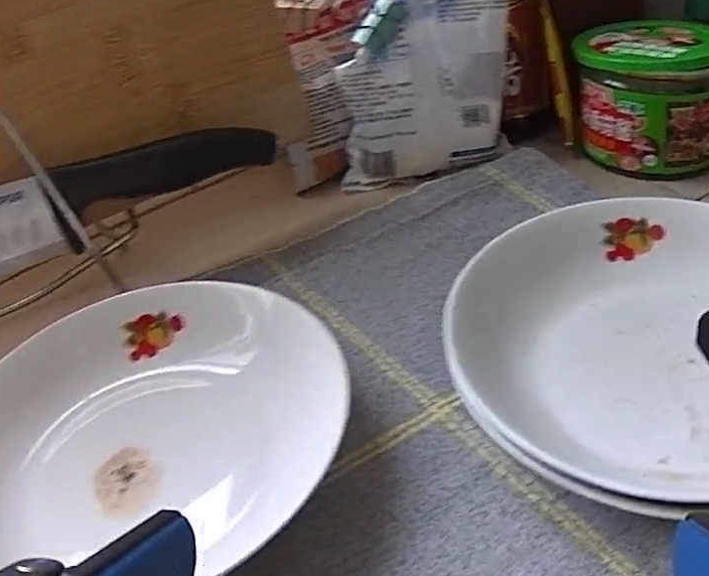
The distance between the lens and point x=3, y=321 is 40.9 cm.
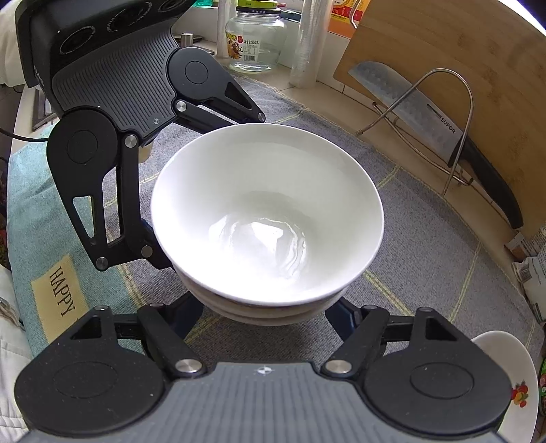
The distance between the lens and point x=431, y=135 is 24.4 cm.
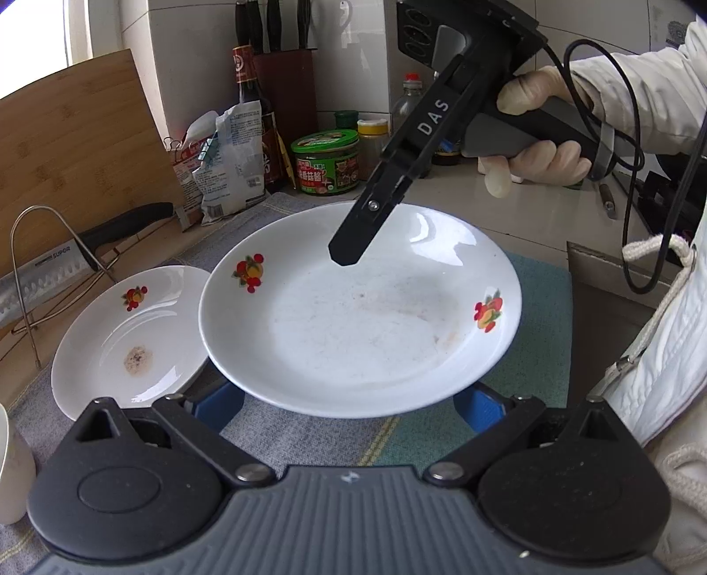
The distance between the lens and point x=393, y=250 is 22.6 cm.
